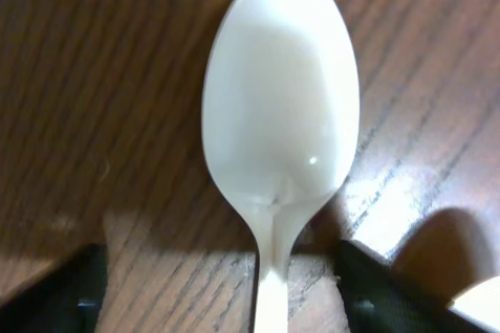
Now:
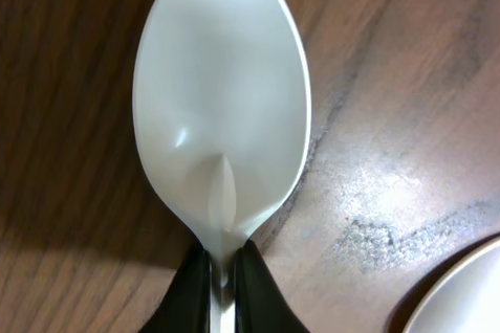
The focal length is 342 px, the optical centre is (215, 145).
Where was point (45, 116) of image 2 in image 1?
[153, 226]
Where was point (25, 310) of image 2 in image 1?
out of view
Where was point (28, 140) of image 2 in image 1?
[135, 244]
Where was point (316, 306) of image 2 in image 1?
out of view
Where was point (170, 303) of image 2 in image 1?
on the gripper
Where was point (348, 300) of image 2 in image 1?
out of view
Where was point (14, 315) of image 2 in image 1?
out of view
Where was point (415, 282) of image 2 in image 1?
out of view
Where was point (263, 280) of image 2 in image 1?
on the gripper
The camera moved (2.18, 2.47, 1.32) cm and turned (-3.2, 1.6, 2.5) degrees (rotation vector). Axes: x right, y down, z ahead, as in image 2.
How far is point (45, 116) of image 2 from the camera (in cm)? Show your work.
Same point in image 1: (153, 226)
Lens distortion: small
Corrected for the turn = (153, 226) rotated by (3.2, -1.6, -2.5) degrees = (147, 209)
Shift in x = 147 - 45 = 102 px
Pixels from centre = 147 - 215 = -68 px
Depth = (focal length * move right - pixels from centre * move ahead) / shift = (342 * 2.18 - (-68) * 1.32) / 102 = (745.56 - (-89.76)) / 102 = 835.32 / 102 = 8.2 cm
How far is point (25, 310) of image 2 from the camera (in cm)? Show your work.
Same point in image 1: out of view, so can't triangulate
Depth by eye: about 10.2 cm
